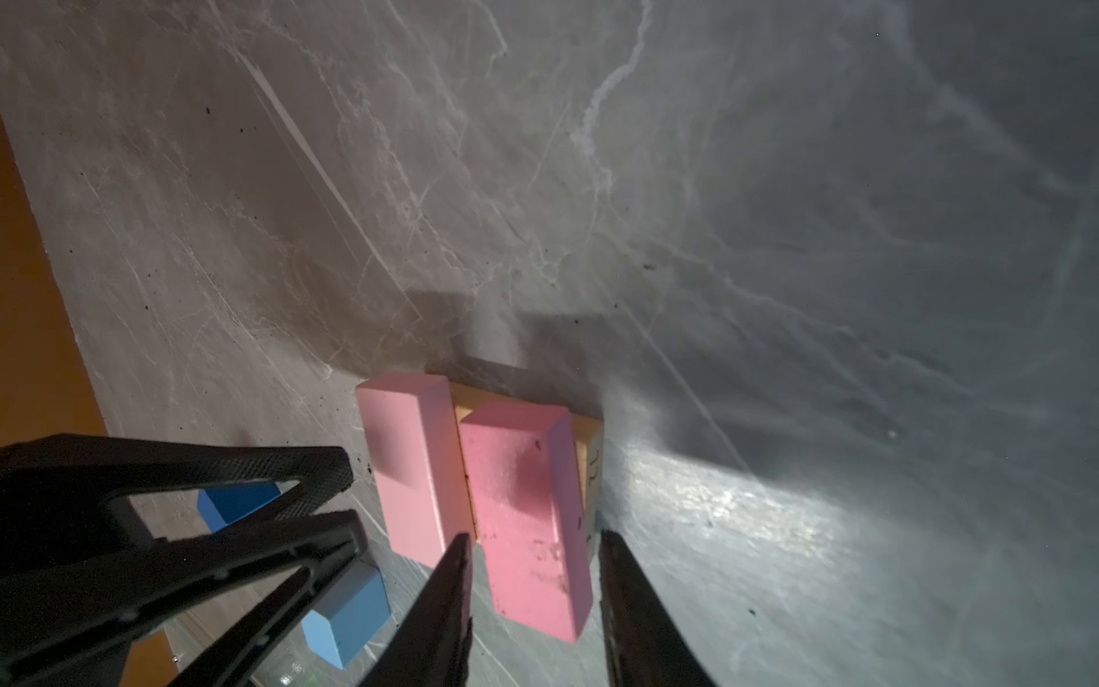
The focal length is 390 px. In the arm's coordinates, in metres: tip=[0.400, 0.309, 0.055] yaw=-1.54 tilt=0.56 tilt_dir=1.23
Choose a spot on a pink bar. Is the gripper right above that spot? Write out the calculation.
Pink bar: pixel (517, 437)
Going straight down, the gripper lands at: (548, 532)
Offset right in the image ≈ -0.009 m
Offset up in the image ≈ 0.023 m
Image right, in the arm's axes = (cos(yaw), sin(yaw)) = (cos(-1.54), sin(-1.54)) = (0.031, -1.000)
Image up, in the arm's axes = (-sin(yaw), cos(yaw)) = (1.000, 0.031)
Move = offset right × image right + offset up × image up = -0.009 × (0.031, -1.000) + 0.023 × (1.000, 0.031) = (0.023, 0.010) m
New position = tip + move = (0.400, 0.309) + (0.023, 0.010) = (0.423, 0.319) m
Distance to move = √(0.023² + 0.010²) = 0.025 m
Lined up (within 0.02 m)? 0.025 ≥ 0.02, so no
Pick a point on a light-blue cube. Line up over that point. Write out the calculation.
Light-blue cube: pixel (349, 616)
Going straight down, the gripper lands at: (548, 532)
Offset right in the image ≈ -0.116 m
Offset up in the image ≈ -0.105 m
Image right, in the arm's axes = (cos(yaw), sin(yaw)) = (cos(-1.54), sin(-1.54)) = (0.031, -1.000)
Image up, in the arm's axes = (-sin(yaw), cos(yaw)) = (1.000, 0.031)
Move = offset right × image right + offset up × image up = -0.116 × (0.031, -1.000) + (-0.105) × (1.000, 0.031) = (-0.109, 0.113) m
New position = tip + move = (0.400, 0.309) + (-0.109, 0.113) = (0.291, 0.422) m
Distance to move = √((-0.109)² + 0.113²) = 0.157 m
Lined up to begin with (within 0.02 m)? 0.157 ≥ 0.02, so no
